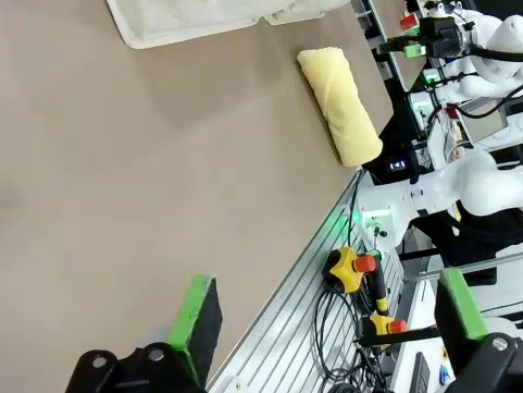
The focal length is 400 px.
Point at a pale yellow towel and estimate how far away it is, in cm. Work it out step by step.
Pixel: (326, 68)
Endpoints: (318, 50), (366, 161)
Span in pixels = sqrt((366 - 318)^2 + (161 - 50)^2) = 121 px
Real span ≈ 21.1 cm
Distance = focal length * real span / span in pixels = 400 * 21.1 / 121 = 69.8 cm
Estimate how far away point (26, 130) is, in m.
0.238
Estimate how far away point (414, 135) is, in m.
2.103
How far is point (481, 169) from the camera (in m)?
0.920
